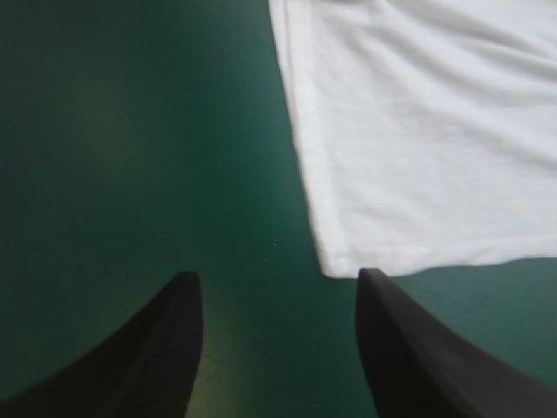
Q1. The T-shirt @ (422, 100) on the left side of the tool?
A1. No.

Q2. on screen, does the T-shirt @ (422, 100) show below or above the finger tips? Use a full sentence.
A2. The T-shirt @ (422, 100) appears above the finger tips in the 2D image.

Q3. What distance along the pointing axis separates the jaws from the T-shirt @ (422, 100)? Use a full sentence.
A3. Along where the gripper points, the separation between its tips and the T-shirt @ (422, 100) is 9.3 inches.

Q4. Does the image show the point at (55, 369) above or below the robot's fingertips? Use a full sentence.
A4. The point at (55, 369) appears below the robot's fingertips in the image.

